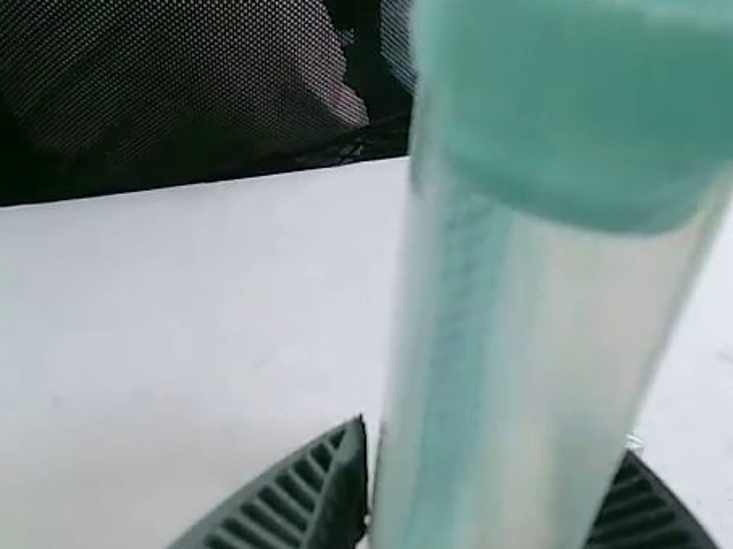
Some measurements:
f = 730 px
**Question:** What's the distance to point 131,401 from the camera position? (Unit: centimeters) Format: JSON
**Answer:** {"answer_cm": 29.5}

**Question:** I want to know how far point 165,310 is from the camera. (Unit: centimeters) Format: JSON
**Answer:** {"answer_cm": 33.9}

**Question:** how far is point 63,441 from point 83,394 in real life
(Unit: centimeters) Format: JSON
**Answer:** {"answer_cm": 2.4}

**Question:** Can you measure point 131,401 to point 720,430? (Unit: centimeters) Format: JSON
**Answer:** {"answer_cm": 23.3}

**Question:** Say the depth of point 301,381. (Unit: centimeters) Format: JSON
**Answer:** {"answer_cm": 29.5}

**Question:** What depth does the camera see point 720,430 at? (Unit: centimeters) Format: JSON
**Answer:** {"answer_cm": 27.8}

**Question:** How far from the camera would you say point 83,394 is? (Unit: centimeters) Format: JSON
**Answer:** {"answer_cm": 30.0}

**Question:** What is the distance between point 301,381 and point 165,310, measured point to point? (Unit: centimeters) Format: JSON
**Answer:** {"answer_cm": 8.3}

